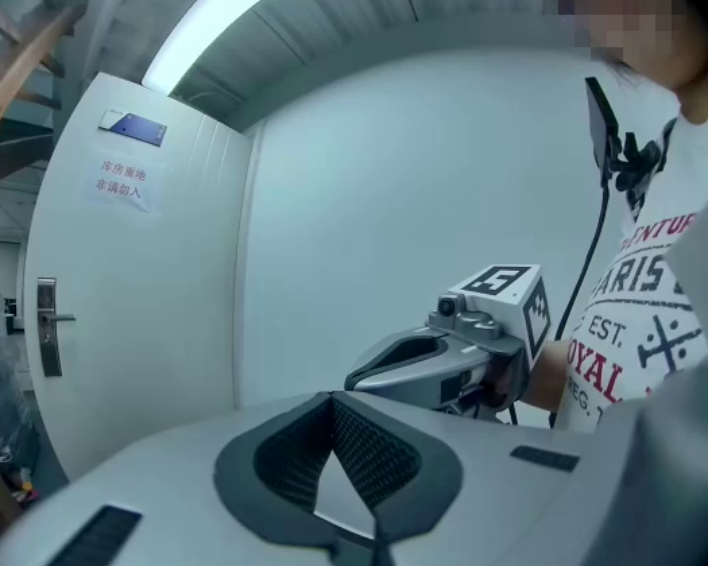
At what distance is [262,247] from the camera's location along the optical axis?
2.940 feet

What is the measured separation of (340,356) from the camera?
2.409 feet

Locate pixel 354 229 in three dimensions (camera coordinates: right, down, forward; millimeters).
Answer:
(2, -199, 752)

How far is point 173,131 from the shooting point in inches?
23.72

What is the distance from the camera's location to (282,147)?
0.91m

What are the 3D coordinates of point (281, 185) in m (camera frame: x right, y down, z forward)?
(-0.337, -0.472, 0.887)

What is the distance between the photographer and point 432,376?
0.13 metres

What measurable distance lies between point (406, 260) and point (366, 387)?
1.960 ft

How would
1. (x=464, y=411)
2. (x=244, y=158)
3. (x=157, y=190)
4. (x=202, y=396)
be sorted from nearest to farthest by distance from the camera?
1. (x=464, y=411)
2. (x=157, y=190)
3. (x=202, y=396)
4. (x=244, y=158)

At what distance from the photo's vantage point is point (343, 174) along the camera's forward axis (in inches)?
30.86

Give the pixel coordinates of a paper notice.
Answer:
(119, 181)

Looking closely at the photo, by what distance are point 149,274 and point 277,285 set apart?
1.790ft

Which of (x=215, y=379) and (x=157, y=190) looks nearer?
(x=157, y=190)

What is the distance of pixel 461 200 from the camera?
633mm

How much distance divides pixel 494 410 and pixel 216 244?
43.15 inches

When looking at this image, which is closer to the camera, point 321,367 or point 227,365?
point 321,367

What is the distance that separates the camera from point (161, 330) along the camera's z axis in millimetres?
610

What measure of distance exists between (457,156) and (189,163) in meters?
1.12
